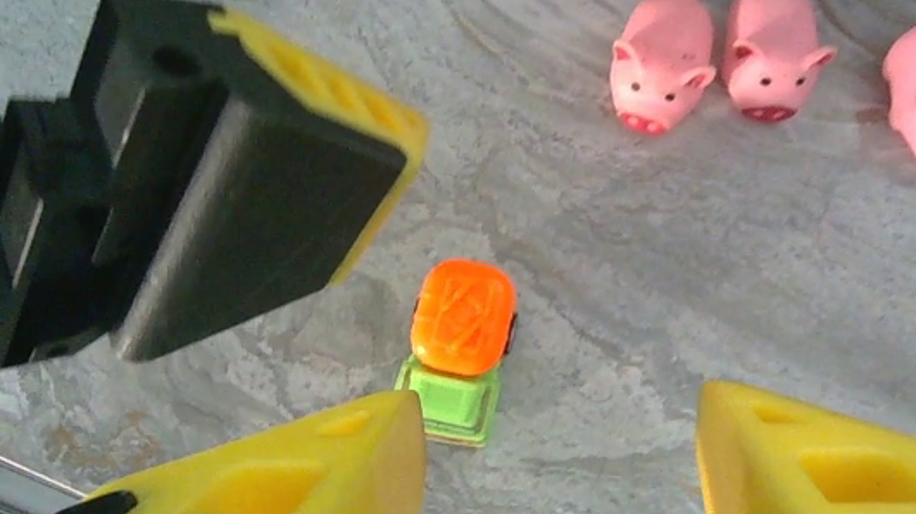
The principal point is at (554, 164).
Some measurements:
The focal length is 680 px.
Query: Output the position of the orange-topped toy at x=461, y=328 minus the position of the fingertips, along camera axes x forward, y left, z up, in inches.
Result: (3.2, 1.0, -0.3)
